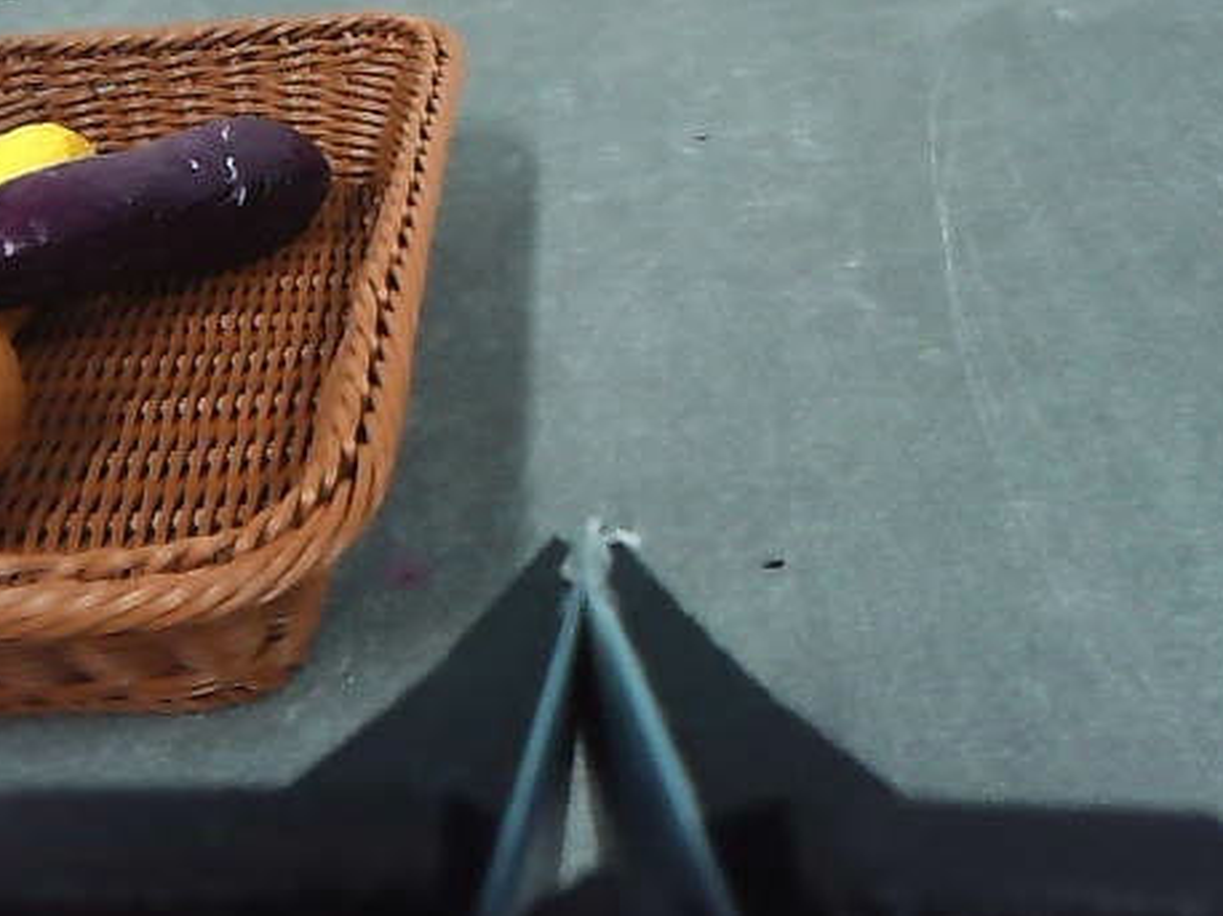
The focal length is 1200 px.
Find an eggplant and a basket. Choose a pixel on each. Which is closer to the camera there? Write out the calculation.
Eggplant: at (193, 201), depth ≈ 35.9 cm
Basket: at (140, 567), depth ≈ 21.5 cm
Depths: 21.5 < 35.9
Closer to the camera: basket
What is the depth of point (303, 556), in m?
0.218
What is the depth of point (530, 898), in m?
0.091
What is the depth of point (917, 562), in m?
0.293
